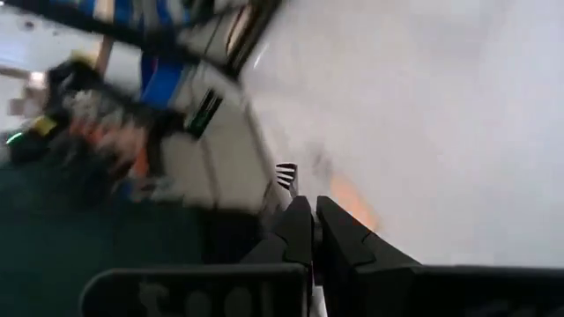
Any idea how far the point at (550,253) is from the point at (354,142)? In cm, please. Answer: 26.4
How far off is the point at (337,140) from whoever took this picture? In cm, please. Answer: 48.4
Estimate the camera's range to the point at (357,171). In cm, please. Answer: 44.5
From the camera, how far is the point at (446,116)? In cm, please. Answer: 35.3
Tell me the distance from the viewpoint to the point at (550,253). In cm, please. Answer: 25.3
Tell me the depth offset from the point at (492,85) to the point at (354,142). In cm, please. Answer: 13.8
